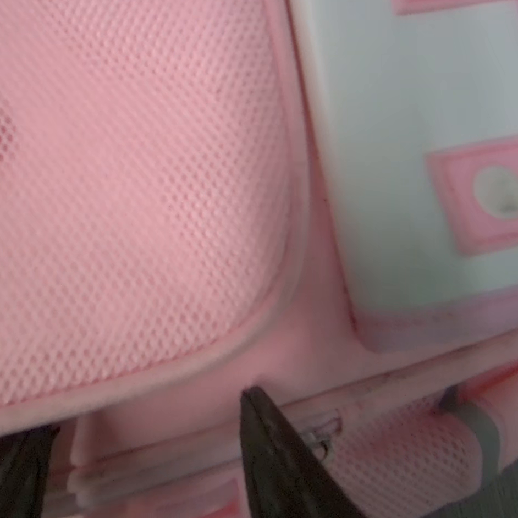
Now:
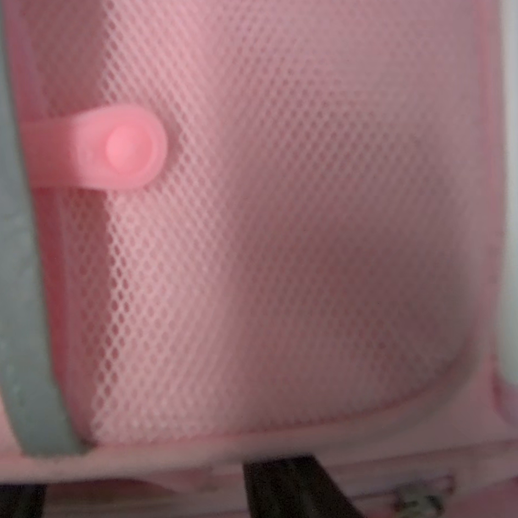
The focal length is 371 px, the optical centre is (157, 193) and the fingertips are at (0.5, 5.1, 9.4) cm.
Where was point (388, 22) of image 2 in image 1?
out of view
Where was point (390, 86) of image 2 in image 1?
[185, 49]
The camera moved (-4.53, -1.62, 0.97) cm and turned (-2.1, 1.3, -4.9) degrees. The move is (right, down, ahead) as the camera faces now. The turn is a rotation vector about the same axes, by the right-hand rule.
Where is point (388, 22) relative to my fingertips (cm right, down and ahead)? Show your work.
Same point in image 1: out of view, so can't triangulate
Estimated depth ≈ 7.5 cm
Right of the camera ≈ 4.7 cm
Down from the camera ≈ -3.2 cm
Offset = (right, down, depth) − fingertips = (4.7, -3.2, 7.5) − (0.5, 5.1, 9.4) = (4.2, -8.3, -1.9) cm
Would closing now pinch that exact spot? no
